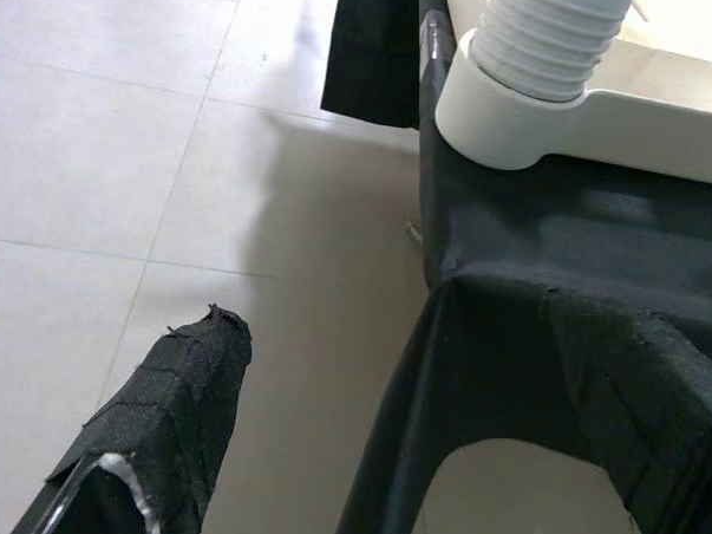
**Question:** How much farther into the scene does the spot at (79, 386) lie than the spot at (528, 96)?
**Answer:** about 50.8 cm

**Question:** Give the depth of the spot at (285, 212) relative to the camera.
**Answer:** about 97.7 cm

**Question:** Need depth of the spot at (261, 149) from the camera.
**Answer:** about 105.8 cm

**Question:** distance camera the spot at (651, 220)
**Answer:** about 25.4 cm

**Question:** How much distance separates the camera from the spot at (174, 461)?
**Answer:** about 7.1 cm

